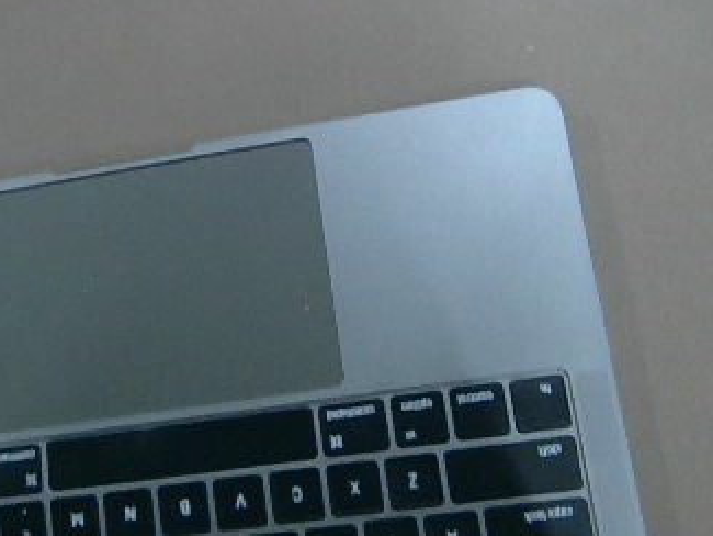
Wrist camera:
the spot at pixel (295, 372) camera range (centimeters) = 34.2
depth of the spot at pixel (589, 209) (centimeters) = 34.2
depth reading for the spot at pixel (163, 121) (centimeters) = 36.4
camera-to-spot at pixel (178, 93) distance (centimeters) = 36.5
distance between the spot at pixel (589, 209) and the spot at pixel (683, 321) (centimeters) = 4.6
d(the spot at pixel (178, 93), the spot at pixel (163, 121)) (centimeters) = 1.2
